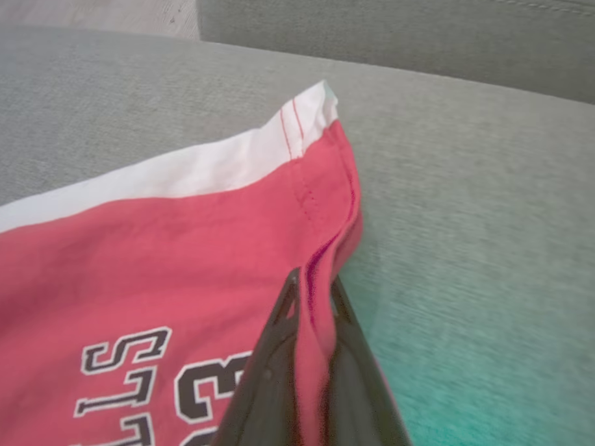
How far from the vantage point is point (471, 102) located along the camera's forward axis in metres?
0.138

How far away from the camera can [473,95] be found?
0.141 m

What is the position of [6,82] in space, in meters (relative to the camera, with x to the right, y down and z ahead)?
(-0.159, -0.077, 0.179)

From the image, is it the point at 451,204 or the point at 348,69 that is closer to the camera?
the point at 451,204

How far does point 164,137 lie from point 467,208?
125 millimetres

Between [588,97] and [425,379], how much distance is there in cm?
24.9

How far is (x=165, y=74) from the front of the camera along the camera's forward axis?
0.547 feet

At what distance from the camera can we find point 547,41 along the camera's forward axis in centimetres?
20.9

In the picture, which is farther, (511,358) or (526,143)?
(526,143)

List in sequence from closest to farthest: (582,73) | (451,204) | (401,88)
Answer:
(451,204), (401,88), (582,73)

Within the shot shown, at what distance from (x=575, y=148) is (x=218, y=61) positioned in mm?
165

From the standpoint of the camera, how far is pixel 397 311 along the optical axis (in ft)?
0.316

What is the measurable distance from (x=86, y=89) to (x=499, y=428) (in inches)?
8.68

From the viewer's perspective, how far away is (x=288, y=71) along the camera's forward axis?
0.527 feet

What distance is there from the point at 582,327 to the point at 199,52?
0.665 ft

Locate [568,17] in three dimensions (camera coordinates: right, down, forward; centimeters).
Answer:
(17.0, -13.0, 19.8)

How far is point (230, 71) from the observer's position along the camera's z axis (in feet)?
0.539

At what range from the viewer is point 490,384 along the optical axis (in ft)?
0.277

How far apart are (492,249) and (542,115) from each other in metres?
0.072

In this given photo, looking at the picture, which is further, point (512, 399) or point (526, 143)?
point (526, 143)

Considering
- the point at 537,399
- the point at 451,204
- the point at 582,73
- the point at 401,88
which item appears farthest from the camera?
the point at 582,73

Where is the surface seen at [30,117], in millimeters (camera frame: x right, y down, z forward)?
(-131, -51, 161)

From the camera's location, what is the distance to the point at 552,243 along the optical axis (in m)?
0.101
